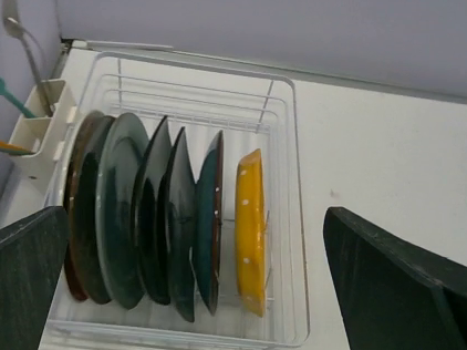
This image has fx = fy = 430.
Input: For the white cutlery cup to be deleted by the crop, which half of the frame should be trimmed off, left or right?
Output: Left
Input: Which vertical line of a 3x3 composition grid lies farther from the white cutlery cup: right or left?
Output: Right
